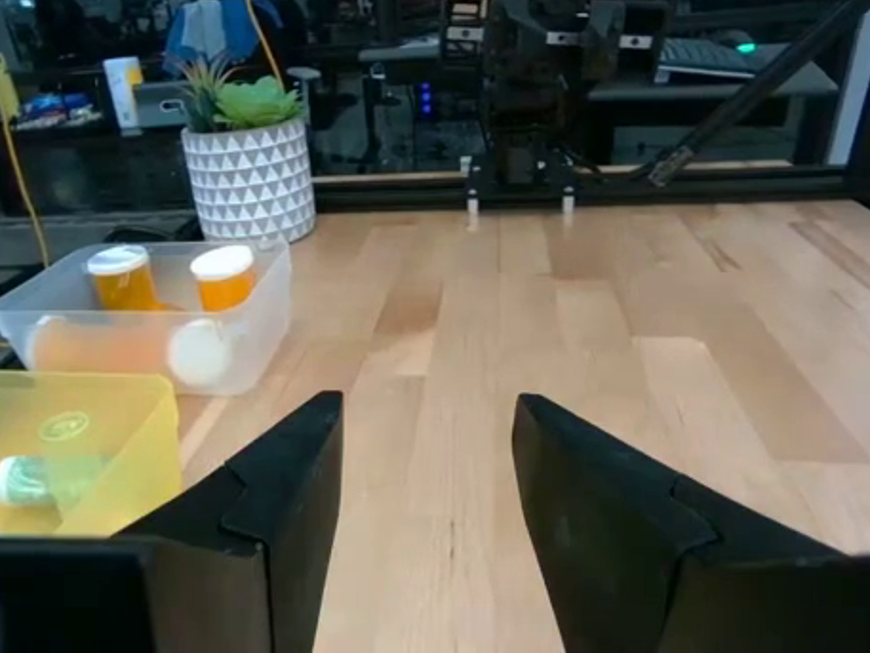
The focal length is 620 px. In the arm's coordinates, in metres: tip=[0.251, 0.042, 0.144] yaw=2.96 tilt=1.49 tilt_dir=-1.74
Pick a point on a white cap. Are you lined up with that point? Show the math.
White cap: at (227, 261)
Spot straight below the gripper: below the picture
Error right in the picture ~ -0.127 m
Error up in the picture ~ 0.337 m
Picture right, in the arm's axes = (cos(yaw), sin(yaw)) = (cos(2.96), sin(2.96)) = (-0.984, 0.181)
Picture up, in the arm's axes = (-sin(yaw), cos(yaw)) = (-0.181, -0.984)
Move = error right * picture right + error up * picture up = -0.127 * (-0.984, 0.181) + 0.337 * (-0.181, -0.984) = (0.064, -0.355) m
Target = tip + move = (0.251, 0.042) + (0.064, -0.355) = (0.315, -0.313) m
Distance to move = sqrt(0.064**2 + (-0.355)**2) = 0.361 m
Lined up (within 0.02 m)? 0.361 >= 0.02, so no
